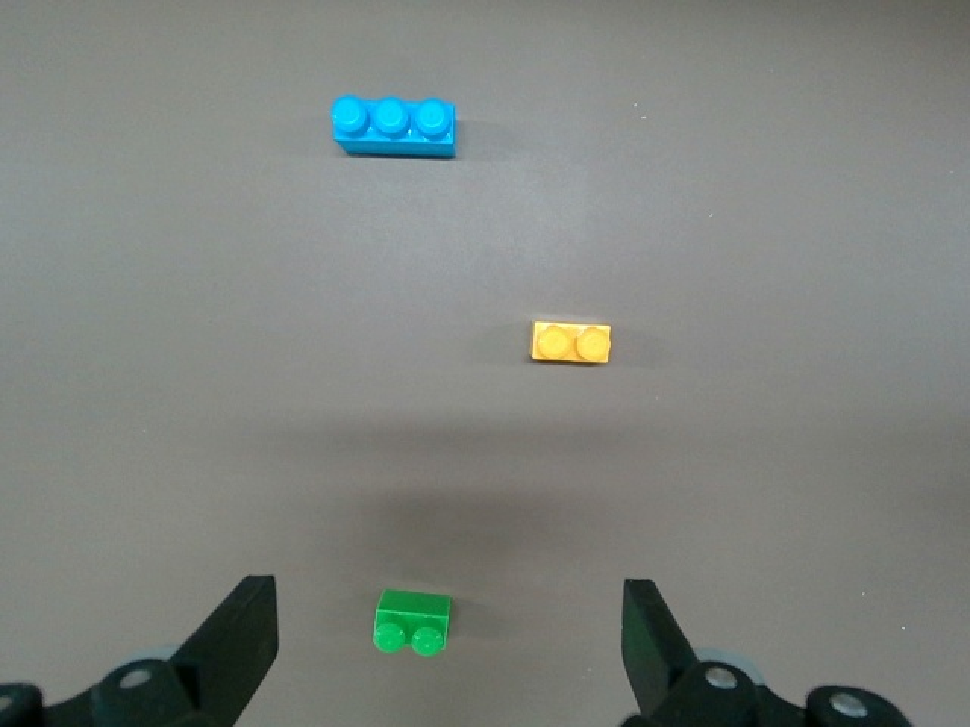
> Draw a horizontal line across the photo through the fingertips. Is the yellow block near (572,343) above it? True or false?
True.
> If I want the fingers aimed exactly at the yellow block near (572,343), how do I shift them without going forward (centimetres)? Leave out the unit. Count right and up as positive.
(7.6, 5.7)
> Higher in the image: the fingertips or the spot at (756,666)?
The fingertips.
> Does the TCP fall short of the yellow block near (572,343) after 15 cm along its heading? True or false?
True.
